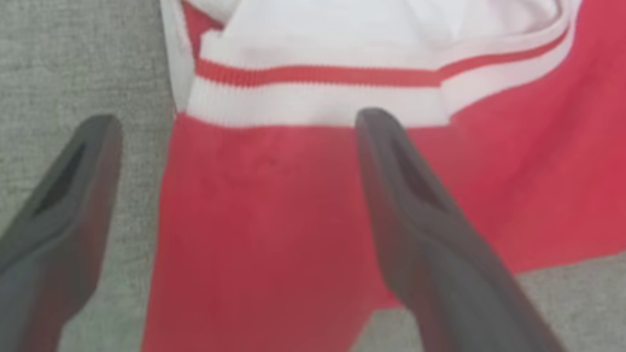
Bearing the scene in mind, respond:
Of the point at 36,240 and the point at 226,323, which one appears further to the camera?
the point at 226,323

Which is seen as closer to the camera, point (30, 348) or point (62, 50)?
point (30, 348)

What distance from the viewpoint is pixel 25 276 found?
0.072 metres

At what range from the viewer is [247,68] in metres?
0.118

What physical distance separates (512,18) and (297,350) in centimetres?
10.2

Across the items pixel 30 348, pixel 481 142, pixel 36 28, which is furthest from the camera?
pixel 481 142

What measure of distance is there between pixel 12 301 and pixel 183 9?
0.084m

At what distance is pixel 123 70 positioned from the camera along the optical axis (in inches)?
5.71

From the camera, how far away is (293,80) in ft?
0.395

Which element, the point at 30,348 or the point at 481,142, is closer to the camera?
the point at 30,348

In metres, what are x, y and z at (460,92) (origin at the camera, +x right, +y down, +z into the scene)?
(0.037, -0.022, 0.154)

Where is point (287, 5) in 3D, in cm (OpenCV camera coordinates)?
(-0.5, -3.5, 11.8)

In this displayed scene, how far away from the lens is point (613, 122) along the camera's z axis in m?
0.178

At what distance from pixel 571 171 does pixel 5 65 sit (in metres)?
0.155

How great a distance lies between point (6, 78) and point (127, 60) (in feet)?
0.096

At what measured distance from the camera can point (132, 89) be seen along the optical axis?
0.145 metres

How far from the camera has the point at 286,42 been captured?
0.119 meters

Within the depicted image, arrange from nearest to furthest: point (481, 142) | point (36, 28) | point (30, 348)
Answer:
point (30, 348) < point (36, 28) < point (481, 142)

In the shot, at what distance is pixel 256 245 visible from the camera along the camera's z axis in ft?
0.437

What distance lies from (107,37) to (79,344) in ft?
0.246

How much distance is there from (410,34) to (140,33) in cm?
6.8

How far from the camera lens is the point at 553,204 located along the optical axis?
0.175m

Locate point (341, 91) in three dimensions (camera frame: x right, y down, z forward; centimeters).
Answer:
(0.6, -1.8, 12.4)
